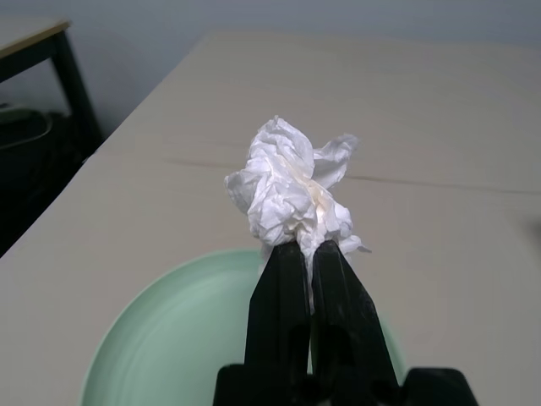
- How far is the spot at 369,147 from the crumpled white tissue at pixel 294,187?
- 0.348 m
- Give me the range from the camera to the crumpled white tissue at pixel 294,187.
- 0.119 m
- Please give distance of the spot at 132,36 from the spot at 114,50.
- 0.108 m
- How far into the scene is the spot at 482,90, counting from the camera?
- 0.576 m
